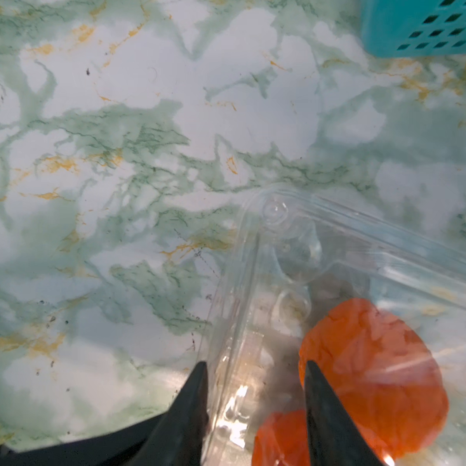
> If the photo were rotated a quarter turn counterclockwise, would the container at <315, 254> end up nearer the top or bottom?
top
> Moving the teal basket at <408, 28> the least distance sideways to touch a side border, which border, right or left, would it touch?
right
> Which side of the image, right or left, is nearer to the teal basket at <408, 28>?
right
